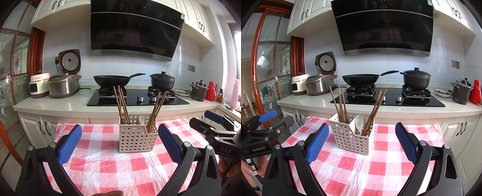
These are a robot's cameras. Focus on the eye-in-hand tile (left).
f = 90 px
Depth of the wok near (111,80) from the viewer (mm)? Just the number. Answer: 633
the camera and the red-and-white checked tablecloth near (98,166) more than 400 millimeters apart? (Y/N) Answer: N.
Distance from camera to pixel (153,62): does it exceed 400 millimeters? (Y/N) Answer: Y.
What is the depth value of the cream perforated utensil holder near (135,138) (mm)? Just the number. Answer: 306
